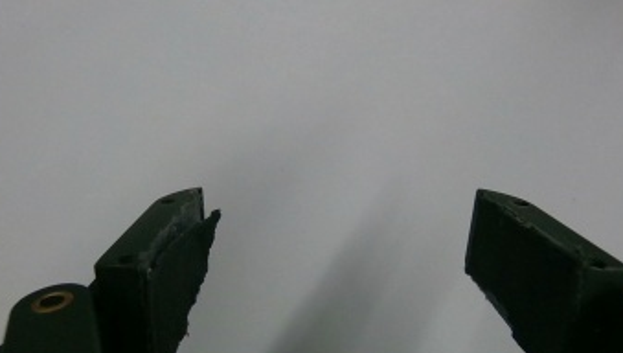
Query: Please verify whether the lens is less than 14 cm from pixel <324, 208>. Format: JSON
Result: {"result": false}
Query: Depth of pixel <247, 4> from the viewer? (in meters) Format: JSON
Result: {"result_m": 0.246}
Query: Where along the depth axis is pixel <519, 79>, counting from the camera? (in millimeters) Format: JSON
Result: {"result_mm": 225}
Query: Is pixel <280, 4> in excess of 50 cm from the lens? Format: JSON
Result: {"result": false}
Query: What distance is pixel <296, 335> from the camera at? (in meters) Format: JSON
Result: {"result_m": 0.148}
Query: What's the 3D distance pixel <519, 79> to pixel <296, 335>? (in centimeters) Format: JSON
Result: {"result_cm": 18.3}
